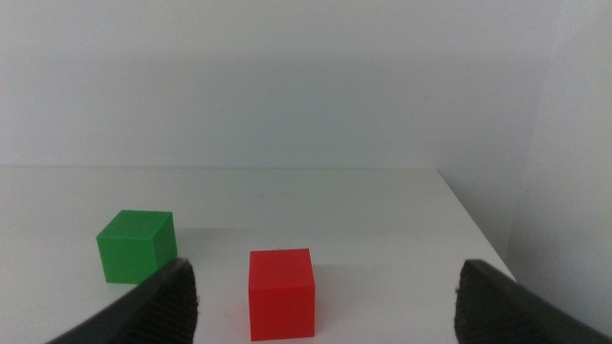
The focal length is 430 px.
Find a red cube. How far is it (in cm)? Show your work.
Pixel: (282, 292)
Edge pixels: (248, 296), (314, 293)
Size in the image = sqrt((314 - 248)^2 + (296 - 293)^2) = 66 px
Real size ≈ 4.9 cm
Distance from the camera = focal length * real size / size in the image = 430 * 4.9 / 66 = 31.9 cm
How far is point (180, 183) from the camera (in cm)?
60.7
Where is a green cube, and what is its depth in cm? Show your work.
Pixel: (136, 246)
Edge pixels: (99, 250), (175, 242)
Size in the image = sqrt((175 - 99)^2 + (250 - 242)^2) = 76 px
Real size ≈ 6.8 cm
Distance from the camera = focal length * real size / size in the image = 430 * 6.8 / 76 = 38.5 cm
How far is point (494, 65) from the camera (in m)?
0.599
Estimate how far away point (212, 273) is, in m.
0.413
